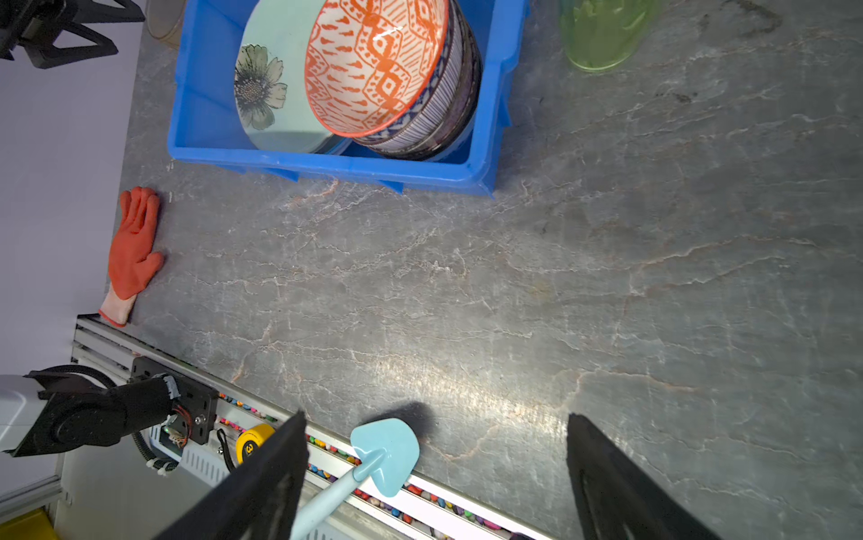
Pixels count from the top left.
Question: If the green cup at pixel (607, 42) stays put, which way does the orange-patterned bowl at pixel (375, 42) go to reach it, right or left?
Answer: Right.

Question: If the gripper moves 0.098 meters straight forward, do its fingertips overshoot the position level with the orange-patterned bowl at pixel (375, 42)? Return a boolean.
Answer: False

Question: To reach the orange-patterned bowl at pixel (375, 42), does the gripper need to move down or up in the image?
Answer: Up.

